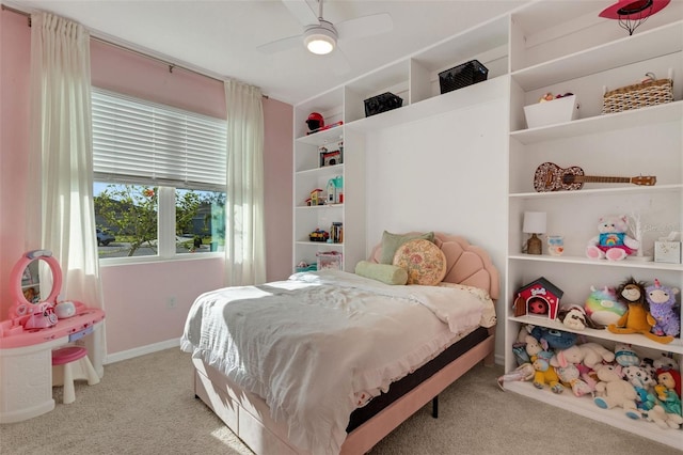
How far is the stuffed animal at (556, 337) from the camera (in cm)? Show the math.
Opposite edges: (530, 333), (577, 342)
True size: about 34.0 cm
Apparent size = sqrt((577 - 530)^2 + (342 - 333)^2) = 48 px
Focal length: about 310 px
Depth = focal length * true size / apparent size = 310 * 34.0 / 48 = 219.6 cm
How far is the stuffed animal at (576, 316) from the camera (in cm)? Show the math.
Opposite edges: (558, 313), (595, 326)
True size: about 26.1 cm
Apparent size = sqrt((595 - 558)^2 + (326 - 313)^2) = 39 px
Depth = focal length * true size / apparent size = 310 * 26.1 / 39 = 207.5 cm
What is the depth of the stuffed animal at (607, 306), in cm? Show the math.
Opposite edges: (583, 306), (626, 306)
True size: about 28.1 cm
Apparent size = 626 - 583 = 43 px
Depth = focal length * true size / apparent size = 310 * 28.1 / 43 = 202.6 cm
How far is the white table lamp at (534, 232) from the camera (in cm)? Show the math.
Opposite edges: (534, 211), (533, 254)
True size: about 32.9 cm
Apparent size = sqrt((534 - 533)^2 + (254 - 211)^2) = 43 px
Depth = focal length * true size / apparent size = 310 * 32.9 / 43 = 237.2 cm
